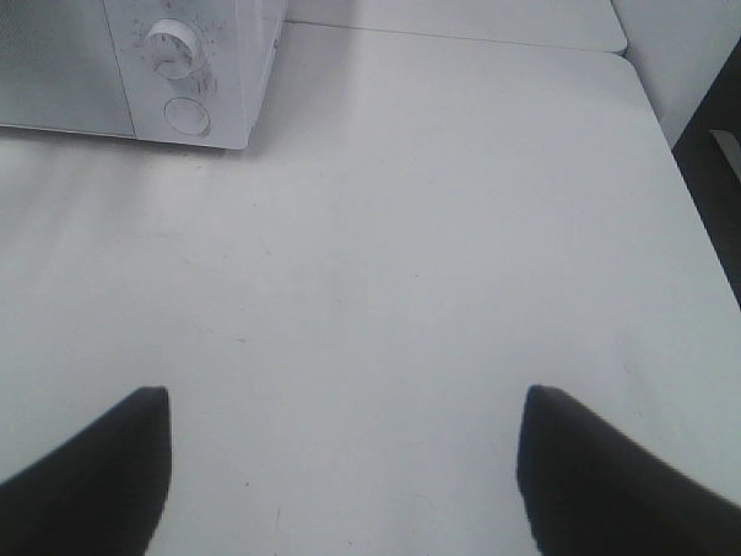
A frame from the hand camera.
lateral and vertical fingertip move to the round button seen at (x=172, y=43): Left: 0.11 m, up: 0.07 m.
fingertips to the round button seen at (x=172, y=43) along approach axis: 0.36 m.
